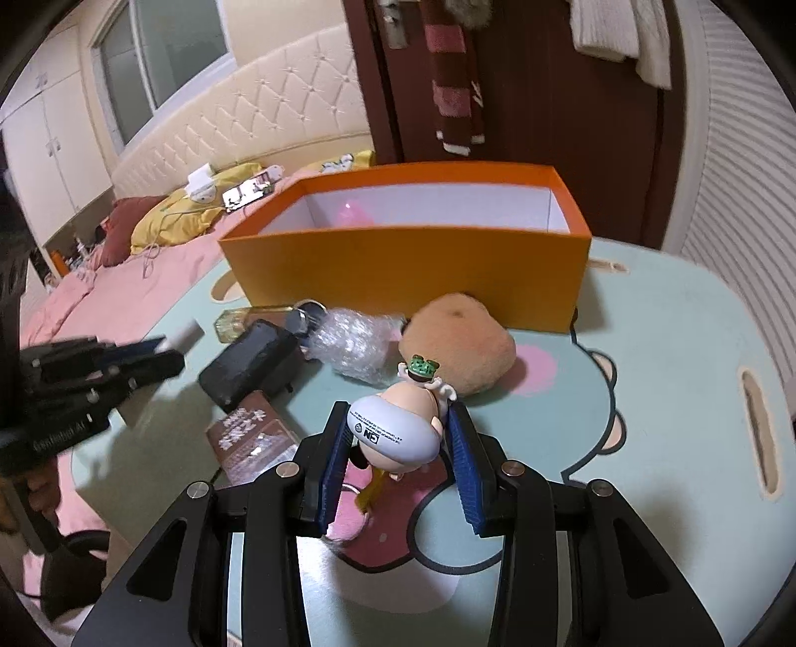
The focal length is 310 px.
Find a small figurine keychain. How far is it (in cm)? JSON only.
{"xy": [396, 425], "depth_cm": 9.4}
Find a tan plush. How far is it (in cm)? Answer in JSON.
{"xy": [451, 331], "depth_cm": 13.8}
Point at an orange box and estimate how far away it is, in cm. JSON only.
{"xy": [382, 239], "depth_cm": 15.0}
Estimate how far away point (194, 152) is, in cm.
85.1
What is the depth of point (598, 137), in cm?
47.4
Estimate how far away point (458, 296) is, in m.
0.154
